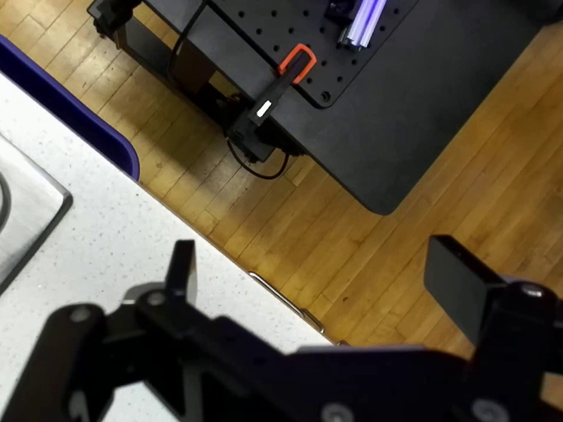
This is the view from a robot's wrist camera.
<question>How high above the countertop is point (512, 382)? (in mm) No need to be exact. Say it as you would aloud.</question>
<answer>three hundred thirty-seven millimetres</answer>
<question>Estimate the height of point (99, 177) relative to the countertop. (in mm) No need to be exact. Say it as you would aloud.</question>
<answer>zero millimetres</answer>
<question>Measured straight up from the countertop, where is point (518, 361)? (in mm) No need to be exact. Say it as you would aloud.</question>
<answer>three hundred thirty-two millimetres</answer>
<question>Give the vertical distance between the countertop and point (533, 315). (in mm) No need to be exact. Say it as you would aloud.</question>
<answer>three hundred eighteen millimetres</answer>
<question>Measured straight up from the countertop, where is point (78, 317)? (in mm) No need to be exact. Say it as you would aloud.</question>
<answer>two hundred eighty-eight millimetres</answer>
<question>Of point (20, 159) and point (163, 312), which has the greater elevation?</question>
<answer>point (163, 312)</answer>
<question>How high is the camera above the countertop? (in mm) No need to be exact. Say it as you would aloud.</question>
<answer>three hundred ninety-seven millimetres</answer>
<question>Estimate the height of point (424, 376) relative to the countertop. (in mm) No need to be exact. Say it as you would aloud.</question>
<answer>three hundred twenty-six millimetres</answer>
